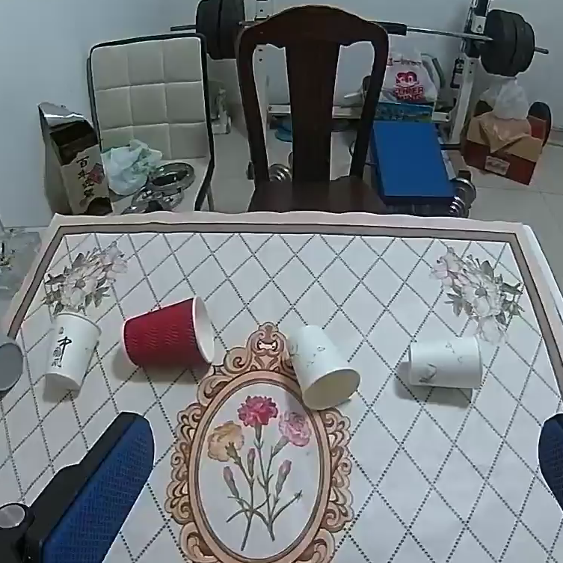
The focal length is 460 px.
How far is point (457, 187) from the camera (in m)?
1.97
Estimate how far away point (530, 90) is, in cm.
236.5
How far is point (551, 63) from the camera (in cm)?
222.8
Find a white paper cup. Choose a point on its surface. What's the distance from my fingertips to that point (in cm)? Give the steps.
Where the fingertips would meet: at (350, 411), depth ≈ 12.9 cm
White paper cup: at (327, 378), depth ≈ 52.0 cm
Ahead = object depth − fingertip depth = 52.0 − 12.9 = 39.1 cm
Right of the fingertips ≈ -2.3 cm
Down from the fingertips ≈ 7.1 cm
Total distance = √(ahead² + right² + down²) = √(39.1² + (-2.3)² + 7.1²) = 39.8 cm
